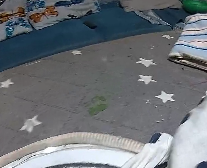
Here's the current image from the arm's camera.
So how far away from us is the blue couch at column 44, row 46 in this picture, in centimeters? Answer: Somewhere near 116.5 cm.
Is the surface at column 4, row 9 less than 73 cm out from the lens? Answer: no
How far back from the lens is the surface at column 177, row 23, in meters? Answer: Depth: 1.435 m.
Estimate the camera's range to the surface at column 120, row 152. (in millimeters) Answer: Its depth is about 200 mm.
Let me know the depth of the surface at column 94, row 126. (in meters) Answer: 0.228 m from the camera.
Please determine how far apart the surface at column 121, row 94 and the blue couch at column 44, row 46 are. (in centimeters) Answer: About 99.8 cm, straight-line.
